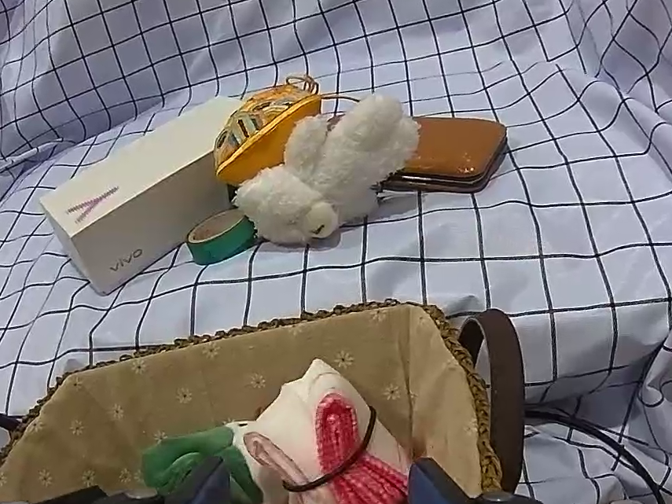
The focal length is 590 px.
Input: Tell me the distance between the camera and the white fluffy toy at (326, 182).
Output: 0.330 m.
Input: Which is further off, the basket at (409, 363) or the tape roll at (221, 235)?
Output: The tape roll.
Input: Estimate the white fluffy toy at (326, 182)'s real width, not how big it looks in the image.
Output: 0.067 m.
